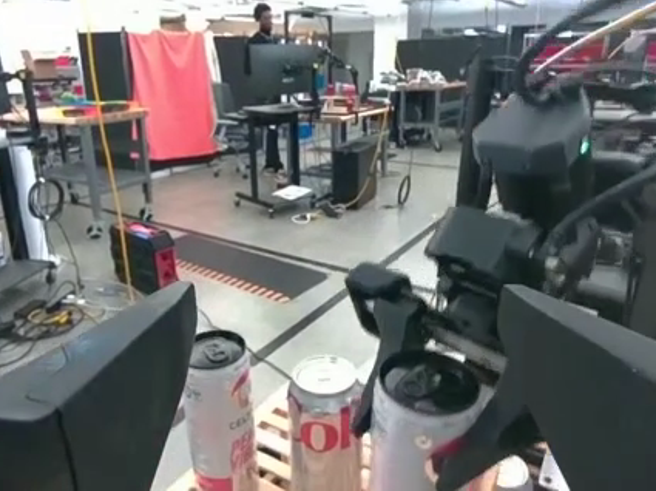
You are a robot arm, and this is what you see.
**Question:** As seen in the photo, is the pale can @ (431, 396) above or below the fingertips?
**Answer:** The pale can @ (431, 396) appears below the fingertips in the photo.

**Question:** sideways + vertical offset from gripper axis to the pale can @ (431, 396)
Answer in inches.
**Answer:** Go 2 inches to the right and 5 inches down.

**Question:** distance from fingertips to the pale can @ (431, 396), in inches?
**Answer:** 7 inches, roughly.

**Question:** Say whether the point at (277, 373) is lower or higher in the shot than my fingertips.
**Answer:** The point at (277, 373) is lower in the shot.

